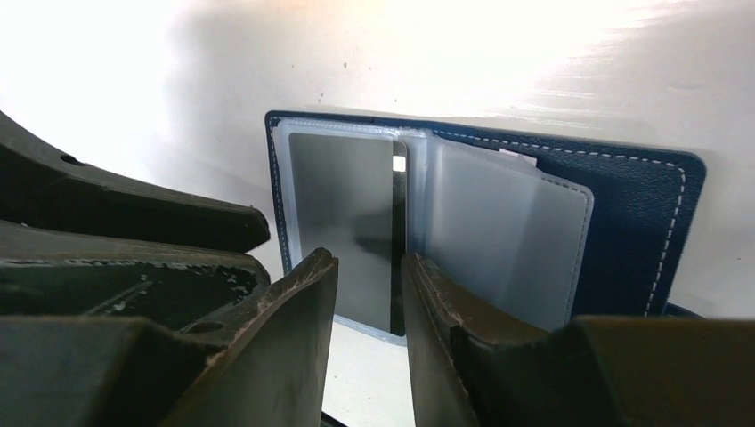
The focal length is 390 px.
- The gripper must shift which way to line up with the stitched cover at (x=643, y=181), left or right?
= right
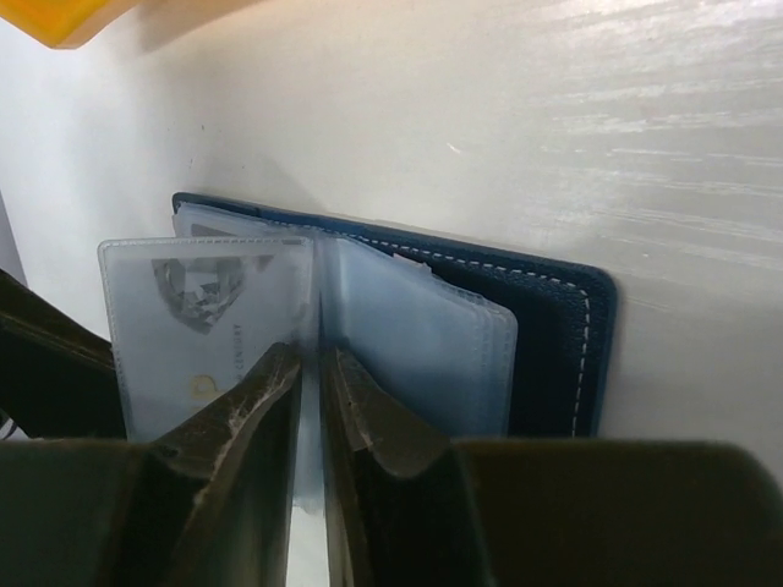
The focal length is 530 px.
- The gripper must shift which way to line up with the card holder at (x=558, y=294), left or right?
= right
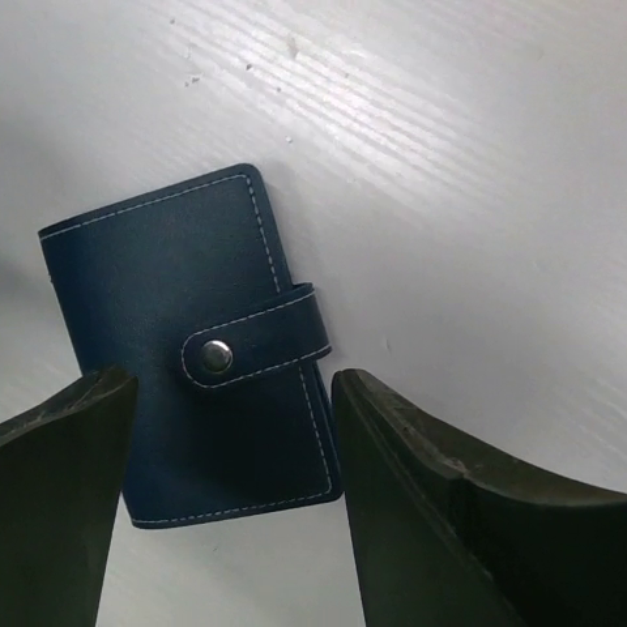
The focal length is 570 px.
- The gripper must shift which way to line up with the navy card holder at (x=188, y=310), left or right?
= left
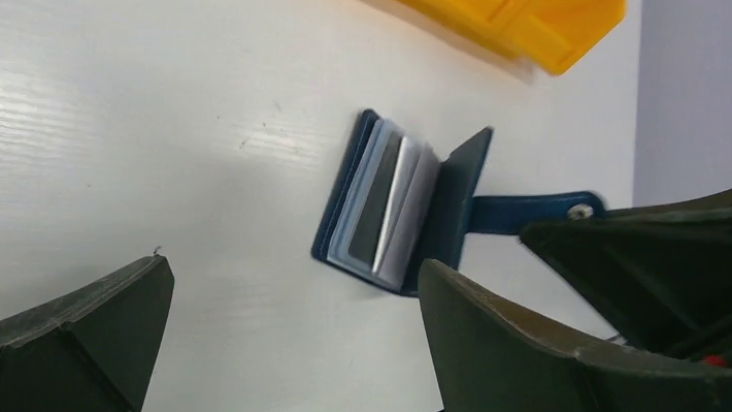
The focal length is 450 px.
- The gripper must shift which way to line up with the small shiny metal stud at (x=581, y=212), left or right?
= right
